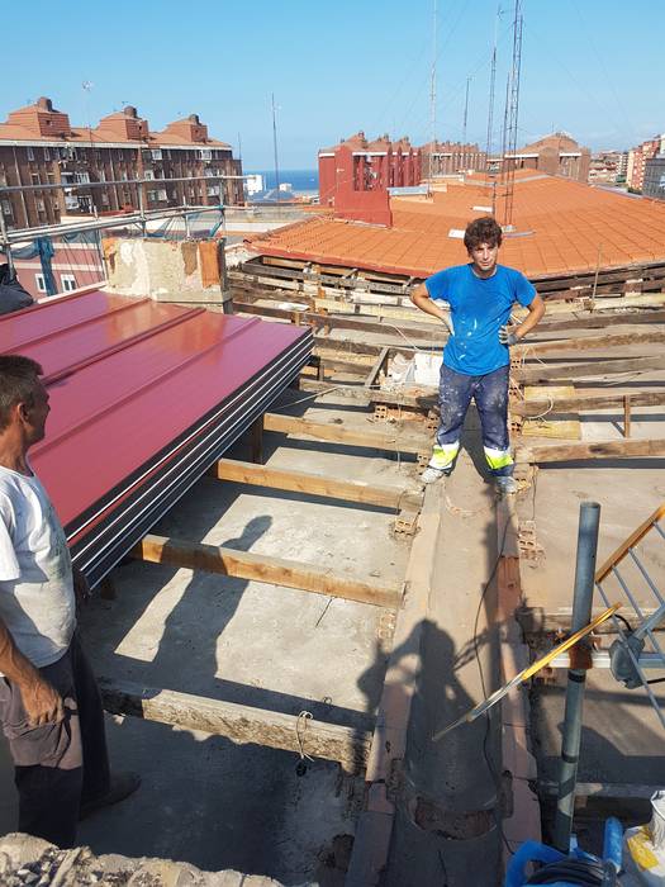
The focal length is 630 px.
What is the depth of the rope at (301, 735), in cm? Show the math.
Edges: (305, 710), (302, 761)
Actual size: about 23.5 cm
Size in pixels = sqrt((305 - 302)^2 + (761 - 710)^2) = 51 px
Distance from the camera = focal length * actual size / size in pixels = 630 * 23.5 / 51 = 290.3 cm
